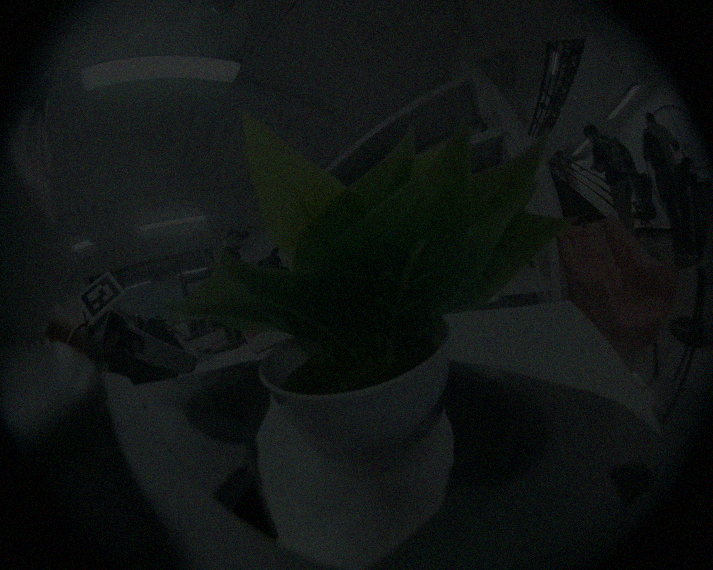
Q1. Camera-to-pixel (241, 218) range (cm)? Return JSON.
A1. {"answer_cm": 330.2}

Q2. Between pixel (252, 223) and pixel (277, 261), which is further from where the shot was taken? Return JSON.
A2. {"answer": "pixel (252, 223)"}

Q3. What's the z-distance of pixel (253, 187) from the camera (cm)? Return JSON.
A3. {"answer_cm": 251.7}

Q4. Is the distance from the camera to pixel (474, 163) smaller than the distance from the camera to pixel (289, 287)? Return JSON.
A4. {"answer": false}

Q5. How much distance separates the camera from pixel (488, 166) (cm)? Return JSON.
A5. {"answer_cm": 92.0}

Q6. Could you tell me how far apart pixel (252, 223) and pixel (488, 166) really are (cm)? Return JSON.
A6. {"answer_cm": 460.2}

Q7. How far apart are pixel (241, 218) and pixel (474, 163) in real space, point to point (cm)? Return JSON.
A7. {"answer_cm": 428.7}

